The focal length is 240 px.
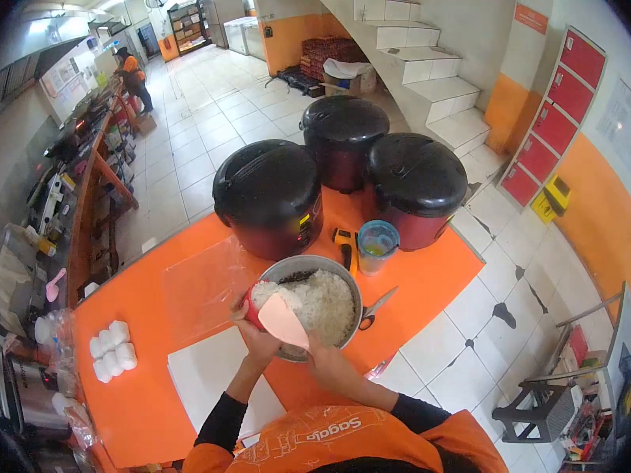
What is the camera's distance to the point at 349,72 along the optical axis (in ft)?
7.21

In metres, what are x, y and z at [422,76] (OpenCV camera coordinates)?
(0.876, -1.307, 1.518)

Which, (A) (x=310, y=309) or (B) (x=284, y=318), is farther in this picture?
(A) (x=310, y=309)

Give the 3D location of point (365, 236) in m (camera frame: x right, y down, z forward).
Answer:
(0.112, -0.001, 0.537)

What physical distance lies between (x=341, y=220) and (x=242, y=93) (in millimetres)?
2883

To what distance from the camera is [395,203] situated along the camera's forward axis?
0.54m

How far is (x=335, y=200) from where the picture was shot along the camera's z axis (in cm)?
79.0

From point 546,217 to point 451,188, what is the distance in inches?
81.89

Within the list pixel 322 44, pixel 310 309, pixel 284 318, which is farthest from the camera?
pixel 322 44

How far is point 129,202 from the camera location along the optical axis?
1864 millimetres

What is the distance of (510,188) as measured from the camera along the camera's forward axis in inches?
63.56

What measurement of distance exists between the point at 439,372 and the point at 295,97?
3.06m

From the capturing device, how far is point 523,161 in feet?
4.67

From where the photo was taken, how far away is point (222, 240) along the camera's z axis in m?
0.75

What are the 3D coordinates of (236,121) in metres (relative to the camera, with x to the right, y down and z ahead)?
(-0.900, -1.302, 2.430)

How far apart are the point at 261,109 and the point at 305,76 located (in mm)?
708

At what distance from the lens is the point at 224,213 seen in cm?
52.4

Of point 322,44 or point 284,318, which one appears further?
point 322,44

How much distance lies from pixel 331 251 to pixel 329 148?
288 millimetres

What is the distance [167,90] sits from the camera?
121.76 inches

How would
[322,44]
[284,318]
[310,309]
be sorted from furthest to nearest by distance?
[322,44] → [310,309] → [284,318]

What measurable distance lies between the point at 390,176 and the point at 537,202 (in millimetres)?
2080
